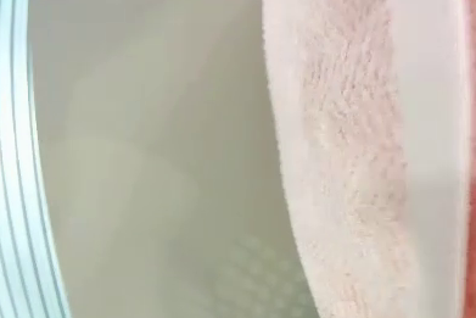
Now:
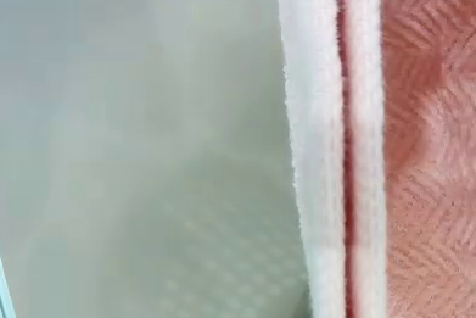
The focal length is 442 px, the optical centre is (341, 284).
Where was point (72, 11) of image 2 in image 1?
[126, 20]
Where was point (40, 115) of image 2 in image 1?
[98, 117]
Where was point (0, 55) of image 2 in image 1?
[54, 60]
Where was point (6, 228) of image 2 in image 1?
[62, 225]
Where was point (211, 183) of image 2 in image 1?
[264, 181]
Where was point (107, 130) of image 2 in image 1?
[165, 132]
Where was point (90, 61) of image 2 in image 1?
[146, 67]
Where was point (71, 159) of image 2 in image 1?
[129, 158]
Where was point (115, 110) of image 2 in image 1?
[172, 113]
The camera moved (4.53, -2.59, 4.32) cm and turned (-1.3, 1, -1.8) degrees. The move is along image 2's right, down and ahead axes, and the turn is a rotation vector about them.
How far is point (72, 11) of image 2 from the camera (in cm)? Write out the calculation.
Match in image 1: (126, 20)
Lens distortion: too large to triangulate
Estimated depth ≈ 34.1 cm
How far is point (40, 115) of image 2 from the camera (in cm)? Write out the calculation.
Match in image 1: (98, 117)
Lens distortion: too large to triangulate
Estimated depth ≈ 36.9 cm
